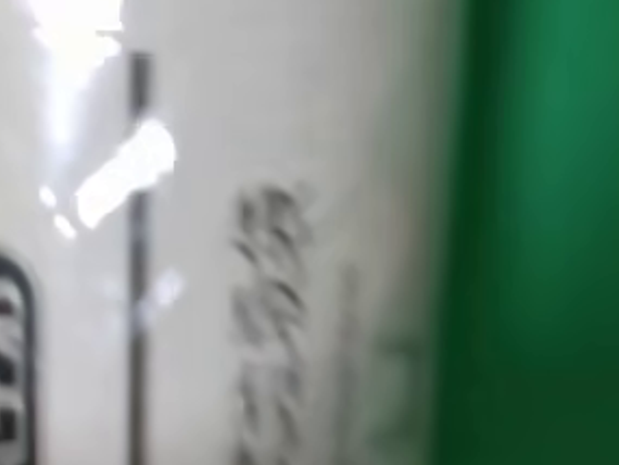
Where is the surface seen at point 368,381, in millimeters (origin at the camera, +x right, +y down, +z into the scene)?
(5, 13, 115)

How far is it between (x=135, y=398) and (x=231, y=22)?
3.2 cm

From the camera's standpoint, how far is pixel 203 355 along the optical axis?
108 mm

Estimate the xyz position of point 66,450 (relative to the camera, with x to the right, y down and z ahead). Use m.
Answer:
(-0.020, 0.018, 0.108)

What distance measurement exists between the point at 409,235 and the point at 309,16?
23mm

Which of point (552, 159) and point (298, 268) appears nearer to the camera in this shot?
point (298, 268)

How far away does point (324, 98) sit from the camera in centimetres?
10.5

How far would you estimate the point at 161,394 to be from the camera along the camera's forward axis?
108mm

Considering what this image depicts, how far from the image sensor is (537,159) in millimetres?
168

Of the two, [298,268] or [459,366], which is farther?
[459,366]

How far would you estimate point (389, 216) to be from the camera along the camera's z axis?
0.112 m

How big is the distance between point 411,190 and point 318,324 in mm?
15

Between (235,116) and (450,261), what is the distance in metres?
0.074

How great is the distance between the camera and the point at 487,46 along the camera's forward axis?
163 mm

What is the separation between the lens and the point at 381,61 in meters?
0.108

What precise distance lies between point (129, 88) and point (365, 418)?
1.44 inches

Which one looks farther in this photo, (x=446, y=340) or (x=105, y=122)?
(x=446, y=340)

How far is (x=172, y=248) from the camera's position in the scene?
0.105m

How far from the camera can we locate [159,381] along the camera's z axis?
0.107 meters

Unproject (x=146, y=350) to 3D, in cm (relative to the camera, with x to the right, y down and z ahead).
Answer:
(-1.3, 1.0, 10.7)
